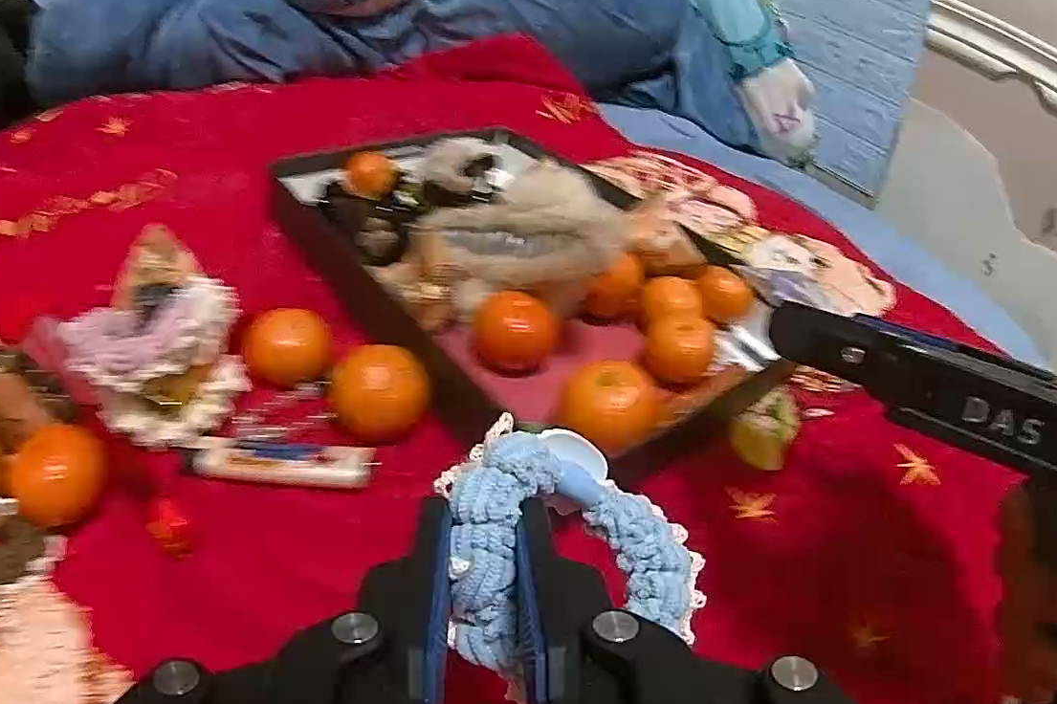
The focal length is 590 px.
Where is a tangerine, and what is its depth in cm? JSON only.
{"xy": [378, 392], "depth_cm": 23.0}
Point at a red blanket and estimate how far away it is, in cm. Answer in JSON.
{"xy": [856, 557], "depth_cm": 21.1}
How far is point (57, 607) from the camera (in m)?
0.156
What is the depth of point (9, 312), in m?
0.267
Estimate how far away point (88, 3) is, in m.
0.514
